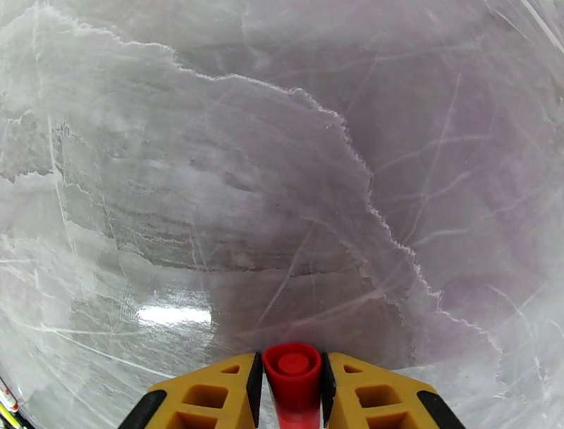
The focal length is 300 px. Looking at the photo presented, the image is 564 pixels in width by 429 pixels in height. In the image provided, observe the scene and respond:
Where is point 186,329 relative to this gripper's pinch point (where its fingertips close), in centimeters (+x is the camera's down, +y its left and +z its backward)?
(-1.1, 3.7, -0.1)

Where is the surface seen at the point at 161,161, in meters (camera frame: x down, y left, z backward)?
(-0.015, 0.036, -0.077)

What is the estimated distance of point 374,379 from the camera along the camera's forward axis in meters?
0.07

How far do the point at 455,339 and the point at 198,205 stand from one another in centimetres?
9.8

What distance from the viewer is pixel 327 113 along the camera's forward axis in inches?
2.84

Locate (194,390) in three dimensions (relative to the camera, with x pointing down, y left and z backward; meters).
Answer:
(0.046, 0.025, -0.065)

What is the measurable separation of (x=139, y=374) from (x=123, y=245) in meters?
0.06

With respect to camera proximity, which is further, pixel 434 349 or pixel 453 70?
pixel 434 349

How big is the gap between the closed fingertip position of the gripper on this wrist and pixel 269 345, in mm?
11

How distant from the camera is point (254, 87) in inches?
2.80

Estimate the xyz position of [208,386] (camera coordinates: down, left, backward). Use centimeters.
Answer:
(4.4, 2.1, -6.6)

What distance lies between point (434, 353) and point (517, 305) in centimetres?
3.9

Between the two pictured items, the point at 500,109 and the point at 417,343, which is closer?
the point at 500,109

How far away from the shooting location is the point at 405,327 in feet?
0.28

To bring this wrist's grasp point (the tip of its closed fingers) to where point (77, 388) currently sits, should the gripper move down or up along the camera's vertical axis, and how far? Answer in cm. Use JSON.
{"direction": "down", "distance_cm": 4.9}

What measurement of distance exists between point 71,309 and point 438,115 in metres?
0.15

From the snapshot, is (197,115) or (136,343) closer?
(197,115)

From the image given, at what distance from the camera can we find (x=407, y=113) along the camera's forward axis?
7.1 centimetres

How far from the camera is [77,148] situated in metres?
0.08

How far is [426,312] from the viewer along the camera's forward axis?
0.280 feet

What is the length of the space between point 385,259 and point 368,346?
3.2cm

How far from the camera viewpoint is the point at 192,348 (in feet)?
0.30

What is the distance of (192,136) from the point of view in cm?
7.5

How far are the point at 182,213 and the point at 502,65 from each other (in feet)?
0.36

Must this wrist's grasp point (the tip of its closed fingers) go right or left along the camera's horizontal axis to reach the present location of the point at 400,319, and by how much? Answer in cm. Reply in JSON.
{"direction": "right", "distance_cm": 3.3}
